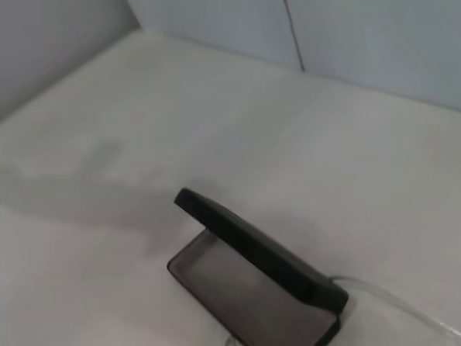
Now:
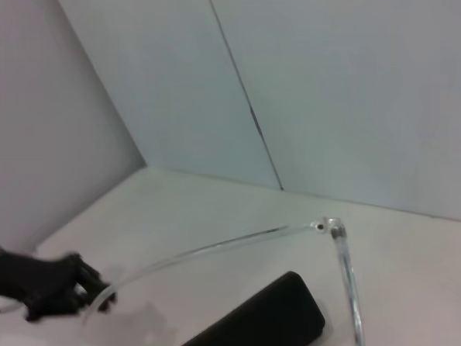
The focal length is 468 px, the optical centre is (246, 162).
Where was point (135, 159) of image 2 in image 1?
[128, 19]
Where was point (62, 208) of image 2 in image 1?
[42, 73]
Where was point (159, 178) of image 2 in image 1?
[156, 45]
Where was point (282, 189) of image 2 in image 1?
[303, 70]
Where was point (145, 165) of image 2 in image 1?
[139, 27]
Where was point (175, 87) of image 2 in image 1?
out of view
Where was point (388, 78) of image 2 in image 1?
out of view
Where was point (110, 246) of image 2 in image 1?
[95, 124]
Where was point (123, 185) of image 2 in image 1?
[114, 50]
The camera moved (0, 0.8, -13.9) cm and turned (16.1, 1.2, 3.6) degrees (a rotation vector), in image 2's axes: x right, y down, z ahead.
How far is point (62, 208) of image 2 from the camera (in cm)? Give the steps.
Same point in image 1: (42, 73)
Lens distortion: small
With the camera's turn undone = (42, 73) rotated by (-16.1, -1.2, -3.6) degrees = (31, 219)
Shift in x = 31 - 62 = -31 px
Pixels from centre = 31 - 246 = -215 px
Depth = (focal length * move right - pixels from centre * move ahead) / shift = (468 * 0 - (-215) * (-13.9)) / (-31) = (0 - 2988.5) / (-31) = -2988.5 / (-31) = 96.4 cm
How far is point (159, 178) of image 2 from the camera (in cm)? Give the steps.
Same point in image 1: (156, 45)
Lens distortion: small
With the camera's turn undone = (156, 45) rotated by (-16.1, -1.2, -3.6) degrees = (145, 185)
Shift in x = 145 - 159 = -14 px
Pixels from centre = 145 - 246 = -101 px
Depth = (focal length * move right - pixels from centre * move ahead) / shift = (468 * 0 - (-101) * (-13.9)) / (-14) = (0 - 1403.9) / (-14) = -1403.9 / (-14) = 100.3 cm
